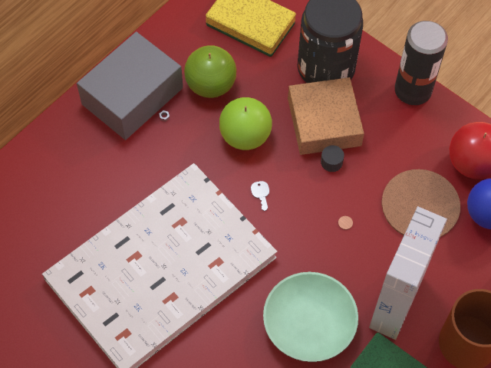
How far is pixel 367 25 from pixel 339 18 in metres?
1.101

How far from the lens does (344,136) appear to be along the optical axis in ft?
4.626

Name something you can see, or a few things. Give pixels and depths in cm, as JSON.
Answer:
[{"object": "coaster", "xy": [422, 195], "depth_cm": 140.4}, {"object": "key", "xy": [261, 192], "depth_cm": 140.6}]

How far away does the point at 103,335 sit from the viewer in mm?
1293

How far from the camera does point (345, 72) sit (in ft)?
4.754

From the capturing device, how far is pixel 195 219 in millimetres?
1367

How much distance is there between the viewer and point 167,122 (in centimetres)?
145.9

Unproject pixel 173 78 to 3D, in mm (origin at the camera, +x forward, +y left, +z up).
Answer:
(1441, 98, 144)

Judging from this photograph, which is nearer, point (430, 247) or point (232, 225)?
point (430, 247)

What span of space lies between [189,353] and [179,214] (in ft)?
0.605

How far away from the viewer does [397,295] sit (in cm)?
120.0

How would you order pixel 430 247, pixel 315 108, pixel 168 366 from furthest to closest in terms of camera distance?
pixel 315 108
pixel 168 366
pixel 430 247

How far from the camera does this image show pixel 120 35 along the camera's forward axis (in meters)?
1.773

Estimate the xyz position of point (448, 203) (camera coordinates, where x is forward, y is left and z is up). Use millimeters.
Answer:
(1399, -270, -26)

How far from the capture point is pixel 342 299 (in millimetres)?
1323

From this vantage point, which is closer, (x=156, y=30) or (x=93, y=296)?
(x=93, y=296)

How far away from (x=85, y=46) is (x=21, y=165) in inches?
13.59

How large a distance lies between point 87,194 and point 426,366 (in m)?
0.495
